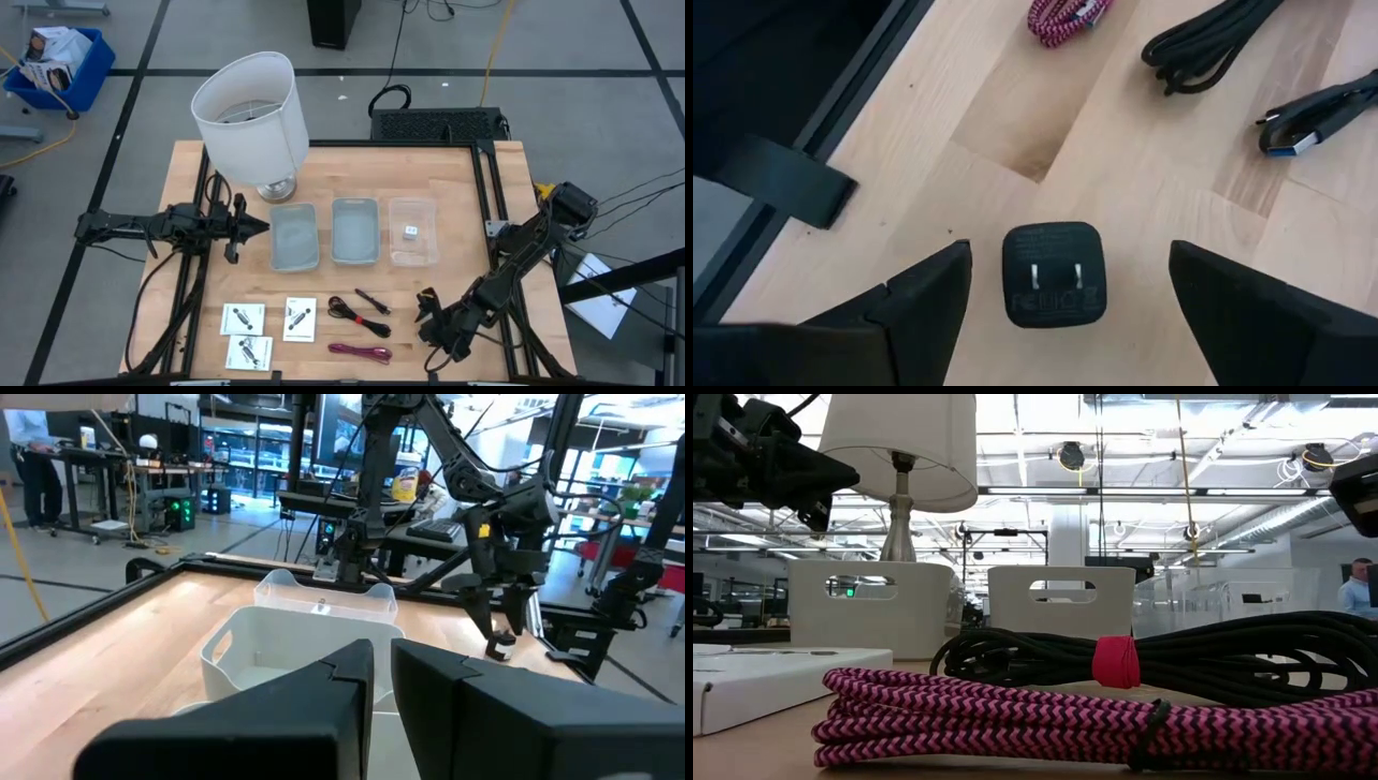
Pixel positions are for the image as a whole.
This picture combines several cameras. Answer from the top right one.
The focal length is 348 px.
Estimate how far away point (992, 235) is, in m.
0.15
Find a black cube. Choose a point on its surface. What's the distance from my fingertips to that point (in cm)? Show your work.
Where the fingertips would meet: pixel (1069, 254), depth ≈ 10.9 cm
Black cube: pixel (1055, 274), depth ≈ 9.8 cm
Ahead = object depth − fingertip depth = 9.8 − 10.9 = -1.1 cm
Right of the fingertips ≈ -0.5 cm
Down from the fingertips ≈ 0.4 cm
Distance = √(ahead² + right² + down²) = √((-1.1)² + (-0.5)² + 0.4²) = 1.3 cm
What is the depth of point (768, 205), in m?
0.15
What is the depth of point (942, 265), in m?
0.09
